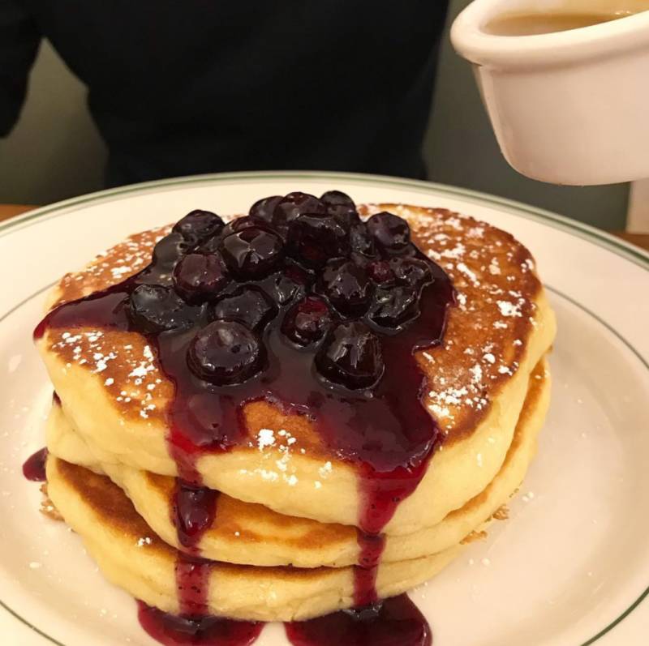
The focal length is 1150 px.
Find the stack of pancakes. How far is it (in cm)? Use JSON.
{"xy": [285, 455], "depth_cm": 25.2}
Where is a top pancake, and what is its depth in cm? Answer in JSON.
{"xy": [290, 443], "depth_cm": 25.3}
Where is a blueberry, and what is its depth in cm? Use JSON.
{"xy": [225, 353], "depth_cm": 25.7}
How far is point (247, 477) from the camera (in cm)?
25.1
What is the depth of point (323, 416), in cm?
25.7
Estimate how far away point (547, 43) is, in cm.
23.0
